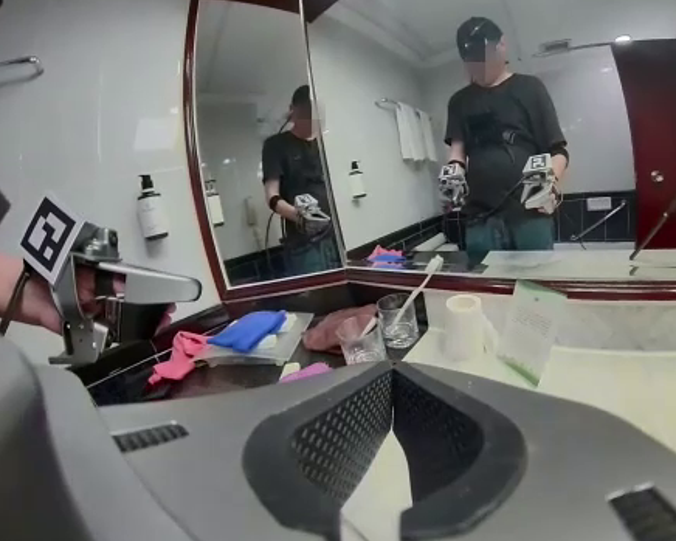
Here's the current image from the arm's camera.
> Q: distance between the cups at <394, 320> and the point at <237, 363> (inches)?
14.8
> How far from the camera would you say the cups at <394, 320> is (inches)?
17.9
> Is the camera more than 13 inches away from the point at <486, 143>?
Yes.
